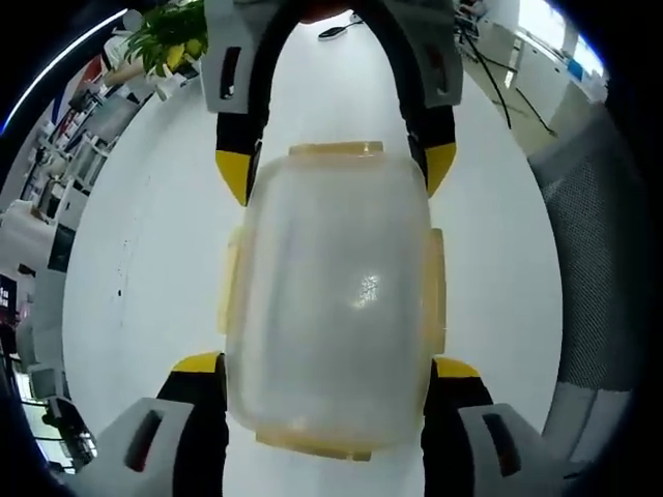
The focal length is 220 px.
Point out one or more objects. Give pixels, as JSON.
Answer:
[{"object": "white table", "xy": [136, 259]}, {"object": "grey mesh chair", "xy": [601, 207]}, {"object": "clear plastic food container", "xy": [329, 300]}, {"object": "potted green plant", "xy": [172, 36]}]

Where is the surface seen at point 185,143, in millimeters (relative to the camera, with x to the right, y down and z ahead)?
(-256, -201, 292)

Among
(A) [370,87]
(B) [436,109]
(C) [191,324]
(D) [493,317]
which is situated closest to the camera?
(B) [436,109]

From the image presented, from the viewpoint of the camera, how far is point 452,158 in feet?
0.323

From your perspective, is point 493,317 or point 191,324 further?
point 191,324

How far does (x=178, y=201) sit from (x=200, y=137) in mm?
132

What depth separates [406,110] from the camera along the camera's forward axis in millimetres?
90

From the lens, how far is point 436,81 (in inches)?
2.59

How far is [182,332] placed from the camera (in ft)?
0.623

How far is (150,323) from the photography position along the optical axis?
0.661ft

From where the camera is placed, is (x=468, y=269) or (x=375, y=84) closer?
(x=468, y=269)

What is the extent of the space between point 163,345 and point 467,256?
1.106 feet

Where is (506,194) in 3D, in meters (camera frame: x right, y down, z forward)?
(0.191, -0.067, 0.173)

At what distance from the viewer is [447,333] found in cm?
15.0

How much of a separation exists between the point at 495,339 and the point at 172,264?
13.71 inches

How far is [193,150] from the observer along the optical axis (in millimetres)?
277

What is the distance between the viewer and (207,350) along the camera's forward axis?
0.180 m

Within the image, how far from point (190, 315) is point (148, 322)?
0.089 meters
